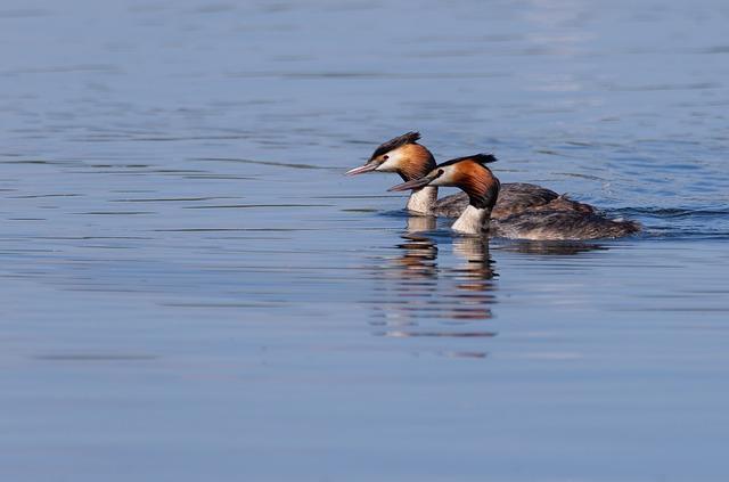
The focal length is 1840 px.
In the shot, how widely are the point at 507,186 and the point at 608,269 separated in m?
4.87

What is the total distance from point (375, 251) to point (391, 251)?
20 cm

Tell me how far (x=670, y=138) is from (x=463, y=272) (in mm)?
10982

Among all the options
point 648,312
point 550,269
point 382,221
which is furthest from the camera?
point 382,221

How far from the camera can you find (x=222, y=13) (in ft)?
140

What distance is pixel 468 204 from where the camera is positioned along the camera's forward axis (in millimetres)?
19422

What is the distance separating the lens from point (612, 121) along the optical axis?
88.7ft

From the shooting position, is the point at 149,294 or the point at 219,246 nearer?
the point at 149,294

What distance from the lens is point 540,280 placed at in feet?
46.3

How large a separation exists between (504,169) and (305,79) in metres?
8.44

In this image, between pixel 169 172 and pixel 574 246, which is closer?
pixel 574 246

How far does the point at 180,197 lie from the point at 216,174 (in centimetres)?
210

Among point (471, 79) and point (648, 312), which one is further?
point (471, 79)

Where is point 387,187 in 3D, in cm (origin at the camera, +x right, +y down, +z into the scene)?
(28, -65, 2233)

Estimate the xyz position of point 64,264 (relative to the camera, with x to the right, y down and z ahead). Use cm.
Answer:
(-242, 19, 1480)

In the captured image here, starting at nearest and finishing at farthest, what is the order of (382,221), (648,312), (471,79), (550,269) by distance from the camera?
(648,312), (550,269), (382,221), (471,79)

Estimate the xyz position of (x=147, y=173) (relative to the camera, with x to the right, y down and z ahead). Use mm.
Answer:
(-2616, -810, 22141)

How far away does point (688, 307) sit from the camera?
12.7 metres

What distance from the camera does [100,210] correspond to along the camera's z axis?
18828mm

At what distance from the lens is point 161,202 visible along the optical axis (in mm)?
19594

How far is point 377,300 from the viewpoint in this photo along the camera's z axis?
13.1 m

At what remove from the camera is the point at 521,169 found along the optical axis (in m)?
23.6

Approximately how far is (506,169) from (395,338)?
40.7 feet
